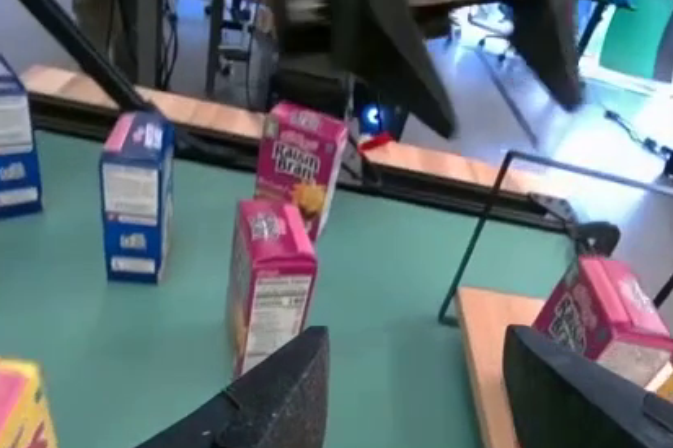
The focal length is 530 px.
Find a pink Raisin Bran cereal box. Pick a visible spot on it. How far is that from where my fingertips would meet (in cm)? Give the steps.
Where the fingertips would meet: at (433, 354), depth ≈ 10.9 cm
Pink Raisin Bran cereal box: at (598, 316), depth ≈ 30.0 cm
Forward = object depth − fingertip depth = 30.0 − 10.9 = 19.1 cm
Right of the fingertips ≈ 11.2 cm
Down from the fingertips ≈ 1.1 cm
Total distance = √(forward² + right² + down²) = √(19.1² + 11.2² + 1.1²) = 22.2 cm
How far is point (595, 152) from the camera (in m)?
3.360
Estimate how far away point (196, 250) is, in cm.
50.3
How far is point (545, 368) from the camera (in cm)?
8.5
